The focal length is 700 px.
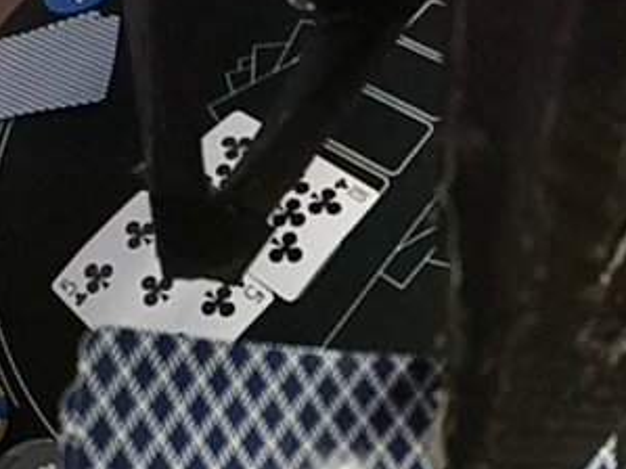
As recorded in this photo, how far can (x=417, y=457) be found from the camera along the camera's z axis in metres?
0.07

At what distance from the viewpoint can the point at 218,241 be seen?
5.05 inches

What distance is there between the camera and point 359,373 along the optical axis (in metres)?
0.07

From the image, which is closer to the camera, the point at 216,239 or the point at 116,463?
the point at 116,463

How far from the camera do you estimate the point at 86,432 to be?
6.5 centimetres

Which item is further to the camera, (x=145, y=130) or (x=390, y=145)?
(x=390, y=145)

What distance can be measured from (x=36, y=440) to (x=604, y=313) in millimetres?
261

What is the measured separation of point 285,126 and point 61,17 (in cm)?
30.8

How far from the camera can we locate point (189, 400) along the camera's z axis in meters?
0.07

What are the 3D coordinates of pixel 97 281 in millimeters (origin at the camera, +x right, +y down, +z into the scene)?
(-94, 20, 298)

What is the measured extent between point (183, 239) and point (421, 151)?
20.2 cm

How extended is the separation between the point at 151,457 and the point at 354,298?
0.22 meters

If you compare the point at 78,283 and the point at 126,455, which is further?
the point at 78,283

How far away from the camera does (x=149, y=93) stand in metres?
0.12

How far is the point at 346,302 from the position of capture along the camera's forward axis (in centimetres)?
28.0

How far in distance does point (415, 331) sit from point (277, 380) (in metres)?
0.21

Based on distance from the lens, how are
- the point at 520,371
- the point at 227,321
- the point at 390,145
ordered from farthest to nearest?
the point at 390,145
the point at 227,321
the point at 520,371

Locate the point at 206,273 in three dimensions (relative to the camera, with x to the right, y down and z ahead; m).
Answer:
(-0.020, 0.007, 0.129)

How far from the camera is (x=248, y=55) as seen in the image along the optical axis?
0.35 m

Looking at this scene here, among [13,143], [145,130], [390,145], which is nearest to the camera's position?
[145,130]

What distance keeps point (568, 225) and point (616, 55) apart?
0.01 metres

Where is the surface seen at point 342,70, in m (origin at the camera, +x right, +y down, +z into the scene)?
(0.006, -0.033, 0.138)

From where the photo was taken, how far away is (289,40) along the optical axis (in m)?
0.35
